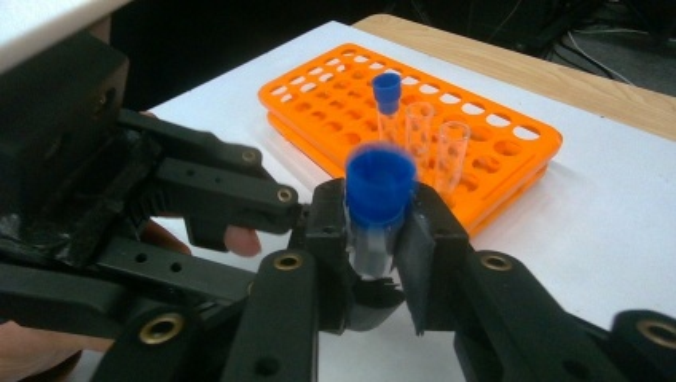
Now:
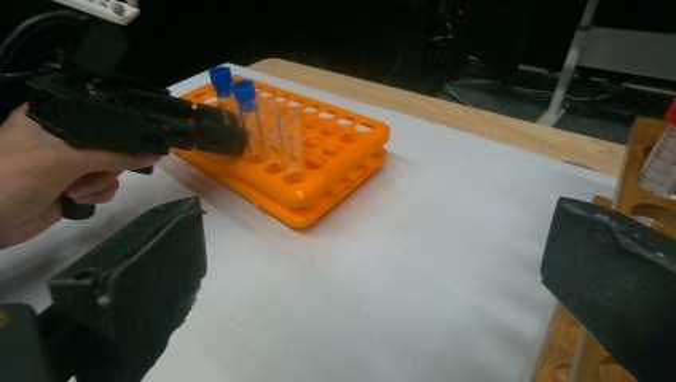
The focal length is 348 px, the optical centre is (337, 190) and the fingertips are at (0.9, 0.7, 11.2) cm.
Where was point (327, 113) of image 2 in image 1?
[473, 107]
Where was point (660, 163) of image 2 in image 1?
out of view
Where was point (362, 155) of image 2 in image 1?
[528, 174]
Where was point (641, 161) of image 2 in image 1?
out of view
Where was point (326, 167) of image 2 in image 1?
[484, 190]
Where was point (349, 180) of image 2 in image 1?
[503, 202]
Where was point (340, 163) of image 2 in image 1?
[501, 185]
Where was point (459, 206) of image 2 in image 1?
[654, 252]
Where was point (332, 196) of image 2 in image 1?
[483, 223]
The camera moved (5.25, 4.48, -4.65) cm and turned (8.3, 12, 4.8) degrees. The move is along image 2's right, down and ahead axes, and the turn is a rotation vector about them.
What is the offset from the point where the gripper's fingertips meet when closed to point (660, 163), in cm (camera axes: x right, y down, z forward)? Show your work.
In image 1: out of view, so can't triangulate
Estimated depth ≈ 16.8 cm
Right of the camera ≈ 15.8 cm
Down from the camera ≈ -1.3 cm
Offset = (right, down, depth) - fingertips = (15.8, -1.3, 16.8) - (0.9, 0.7, 11.2) = (14.9, -2.0, 5.6) cm
Would the fingertips close on that exact spot? no
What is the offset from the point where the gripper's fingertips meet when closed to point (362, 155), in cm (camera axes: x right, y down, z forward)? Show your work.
In image 1: (528, 174)
Lens distortion: small
Corrected for the turn = (528, 174) rotated by (-8.3, -12, -4.8) degrees = (442, 212)
Disparity in x = 442 - 362 = 80 px
Pixels from centre = 442 - 337 = 105 px
Depth = (focal length · move right - pixels from centre · move ahead) / disparity = (348 · 5.25 - 105 · (-4.65)) / 80 = (1827 - (-488.25)) / 80 = 2315.25 / 80 = 28.9 cm
Right of the camera = (x - centre x) · depth / focal length = (362 - 337) · 28.9 / 348 = 2.1 cm
Down from the camera = (y - centre y) · depth / focal length = (155 - 190) · 28.9 / 348 = -2.9 cm
Offset = (right, down, depth) - fingertips = (2.1, -2.9, 28.9) - (0.9, 0.7, 11.2) = (1.2, -3.6, 17.7) cm
Would the fingertips close on that exact spot? no
